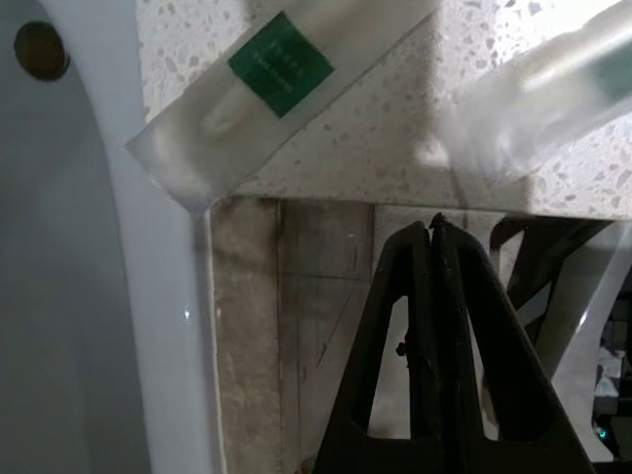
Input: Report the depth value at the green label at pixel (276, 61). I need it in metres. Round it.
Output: The camera is 0.23 m from the green label at pixel (276, 61).
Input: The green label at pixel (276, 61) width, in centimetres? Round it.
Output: That'd be about 3 cm.
